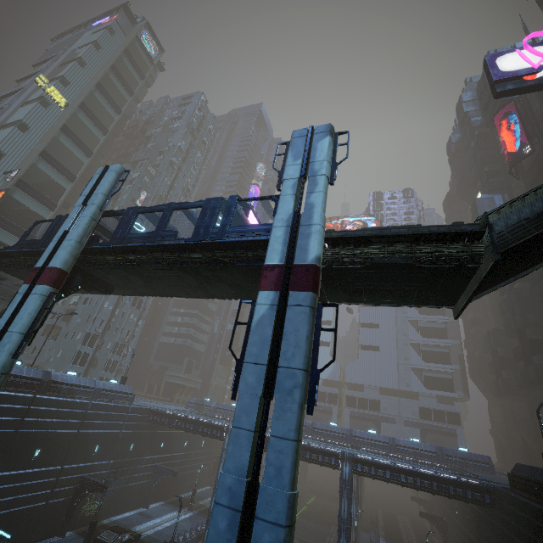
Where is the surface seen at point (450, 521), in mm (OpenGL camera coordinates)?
(25012, -34828, -37844)

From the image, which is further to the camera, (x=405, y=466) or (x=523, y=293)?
(x=523, y=293)

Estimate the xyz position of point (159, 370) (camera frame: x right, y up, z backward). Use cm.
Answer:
(-2692, -2385, -6550)

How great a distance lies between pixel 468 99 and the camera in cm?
6838

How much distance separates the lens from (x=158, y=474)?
125 ft

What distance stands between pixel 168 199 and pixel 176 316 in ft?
102

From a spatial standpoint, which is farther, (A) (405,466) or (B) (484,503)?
(A) (405,466)

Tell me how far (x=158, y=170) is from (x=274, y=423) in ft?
211

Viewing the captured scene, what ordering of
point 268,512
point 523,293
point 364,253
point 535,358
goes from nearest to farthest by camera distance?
point 268,512 → point 364,253 → point 535,358 → point 523,293

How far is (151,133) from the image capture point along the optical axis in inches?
2665

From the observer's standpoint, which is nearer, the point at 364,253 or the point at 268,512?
the point at 268,512

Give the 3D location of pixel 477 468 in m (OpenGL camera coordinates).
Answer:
(26.76, -25.66, -35.31)

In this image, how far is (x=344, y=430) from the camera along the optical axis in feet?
138

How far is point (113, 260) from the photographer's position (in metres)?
15.9

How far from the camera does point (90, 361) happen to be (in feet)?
150

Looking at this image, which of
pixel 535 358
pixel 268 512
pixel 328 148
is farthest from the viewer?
pixel 535 358

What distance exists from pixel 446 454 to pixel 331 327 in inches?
1618

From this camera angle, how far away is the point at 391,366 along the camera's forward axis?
6675 centimetres

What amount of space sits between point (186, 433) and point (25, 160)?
4863 cm

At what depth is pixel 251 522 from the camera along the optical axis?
667 cm

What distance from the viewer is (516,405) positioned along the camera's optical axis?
50.5 metres

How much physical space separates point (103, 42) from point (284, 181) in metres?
65.7

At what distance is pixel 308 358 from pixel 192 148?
7556 centimetres
